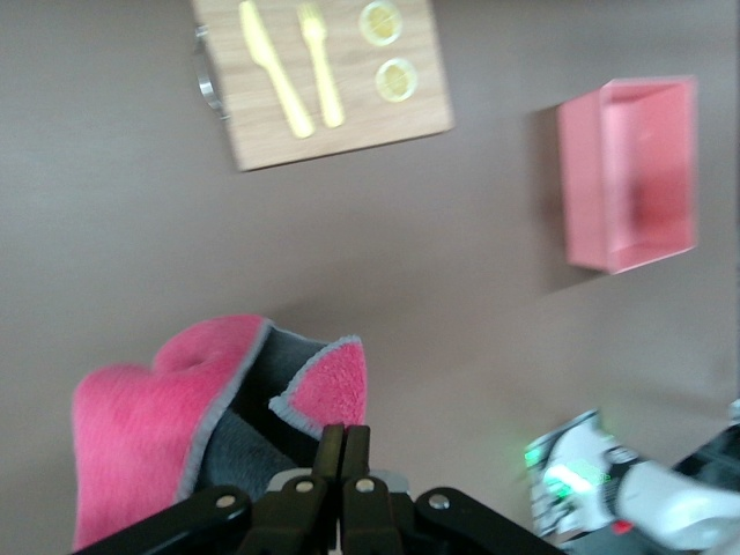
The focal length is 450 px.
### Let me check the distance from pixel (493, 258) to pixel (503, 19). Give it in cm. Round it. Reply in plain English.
Straight line: 40 cm.

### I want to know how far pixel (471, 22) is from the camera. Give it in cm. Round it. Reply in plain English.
Around 72 cm.

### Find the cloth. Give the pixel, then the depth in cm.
(175, 405), 17 cm

